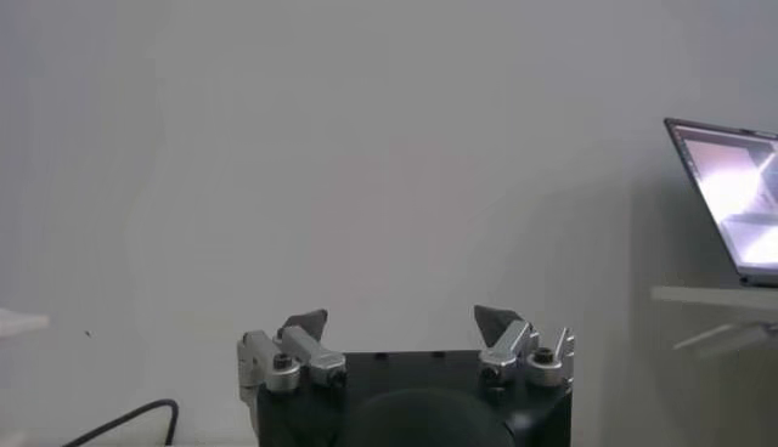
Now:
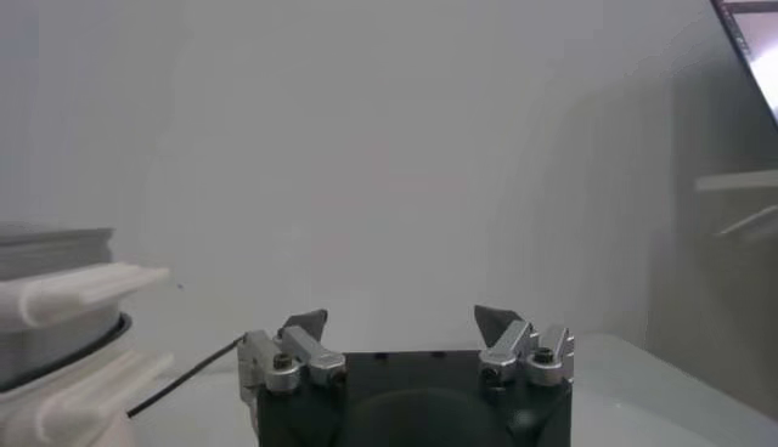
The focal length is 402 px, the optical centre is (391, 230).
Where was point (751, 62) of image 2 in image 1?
[701, 184]
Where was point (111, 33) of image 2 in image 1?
[79, 53]
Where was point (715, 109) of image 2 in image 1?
[669, 223]
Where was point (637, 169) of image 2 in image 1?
[597, 270]
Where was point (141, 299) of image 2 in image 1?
[35, 344]
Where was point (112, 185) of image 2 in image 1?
[36, 208]
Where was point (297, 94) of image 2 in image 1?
[265, 145]
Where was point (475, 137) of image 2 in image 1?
[442, 216]
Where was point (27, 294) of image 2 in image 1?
out of view
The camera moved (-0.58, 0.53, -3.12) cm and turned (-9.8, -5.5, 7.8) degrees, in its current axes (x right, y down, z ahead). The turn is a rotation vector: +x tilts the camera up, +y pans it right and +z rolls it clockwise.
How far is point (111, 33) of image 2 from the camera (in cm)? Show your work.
In image 1: (79, 53)
Lens distortion: small
Corrected for the turn = (79, 53) rotated by (9.8, 5.5, -7.8) degrees = (89, 24)
Parallax in x = 89 - 111 = -22 px
Pixels from centre = 89 - 391 = -302 px
Depth = (focal length * move right - pixels from centre * move ahead) / parallax = (402 * (-0.58) - (-302) * (-3.12)) / (-22) = (-233.16 - 942.24) / (-22) = -1175.4 / (-22) = 53.4 cm
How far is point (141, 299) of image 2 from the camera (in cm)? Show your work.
In image 1: (35, 344)
Lens distortion: small
Corrected for the turn = (35, 344) rotated by (9.8, 5.5, -7.8) degrees = (122, 306)
Parallax in x = 122 - 141 = -19 px
Pixels from centre = 122 - 391 = -269 px
Depth = (focal length * move right - pixels from centre * move ahead) / parallax = (402 * (-0.58) - (-269) * (-3.12)) / (-19) = (-233.16 - 839.28) / (-19) = -1072.44 / (-19) = 56.4 cm
